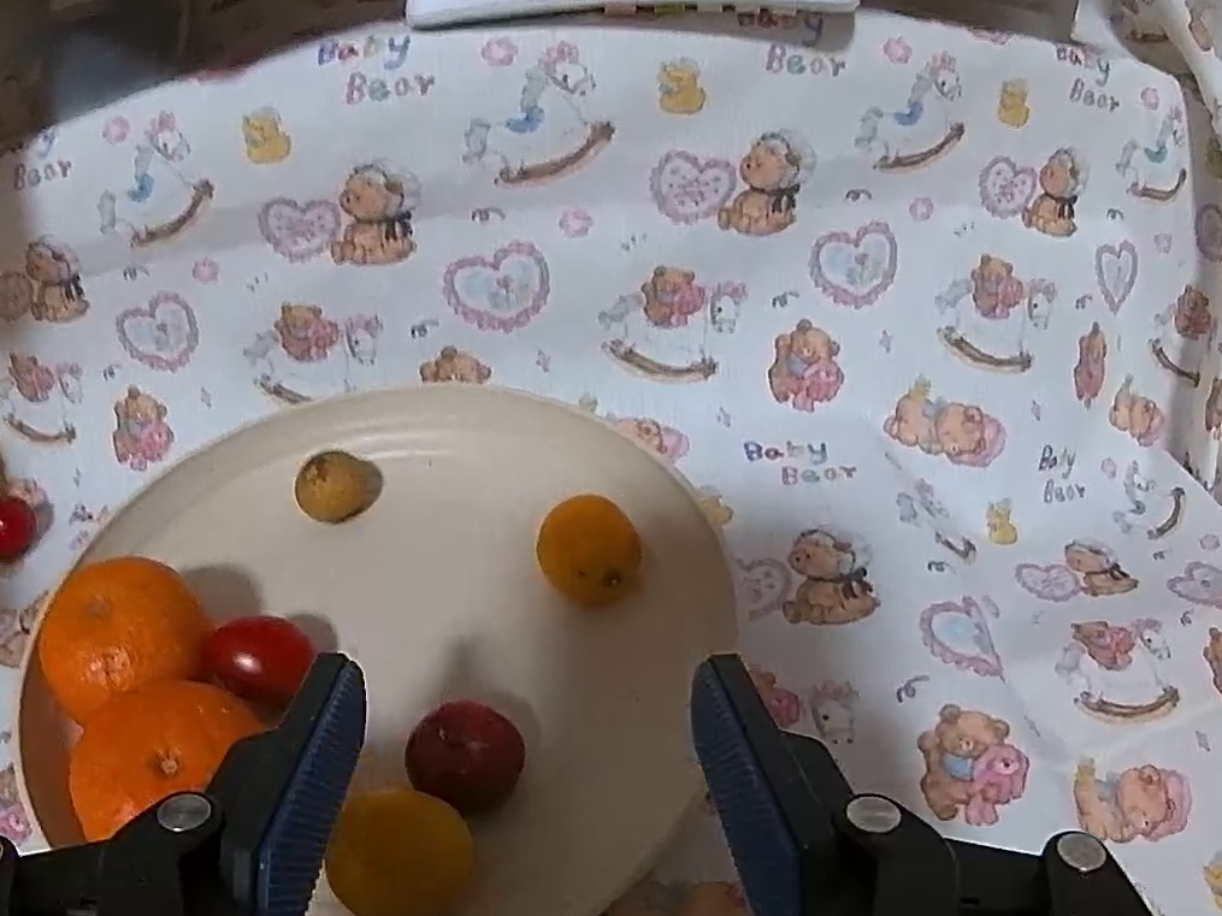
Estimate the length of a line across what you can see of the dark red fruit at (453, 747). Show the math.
Physical size: about 2.5 cm
Endpoints: (417, 727), (517, 783)
Size in the image = sqrt((517 - 417)^2 + (783 - 727)^2) = 115 px
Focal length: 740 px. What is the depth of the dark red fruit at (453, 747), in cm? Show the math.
Depth = focal length * physical size / size in the image = 740 * 2.5 / 115 = 16.1 cm
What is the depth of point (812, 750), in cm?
8.6
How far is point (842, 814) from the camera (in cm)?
7.2
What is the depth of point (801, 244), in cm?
24.2
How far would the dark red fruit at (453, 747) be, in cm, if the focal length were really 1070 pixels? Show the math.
Depth = focal length * physical size / size in the image = 1070 * 2.5 / 115 = 23.3 cm
